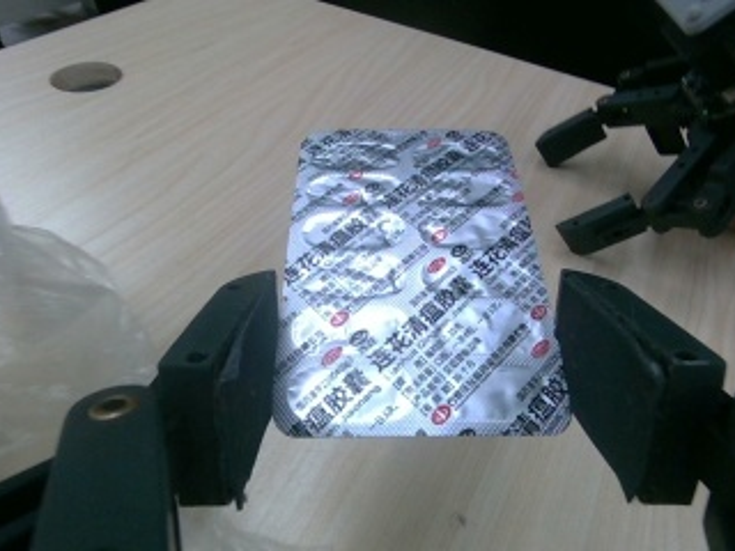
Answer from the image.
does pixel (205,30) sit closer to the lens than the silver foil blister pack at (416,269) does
No.
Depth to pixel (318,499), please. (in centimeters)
17.9
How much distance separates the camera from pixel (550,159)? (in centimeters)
32.9
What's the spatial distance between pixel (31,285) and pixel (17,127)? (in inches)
10.1
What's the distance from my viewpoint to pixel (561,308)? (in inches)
3.7
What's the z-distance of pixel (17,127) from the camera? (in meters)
0.321
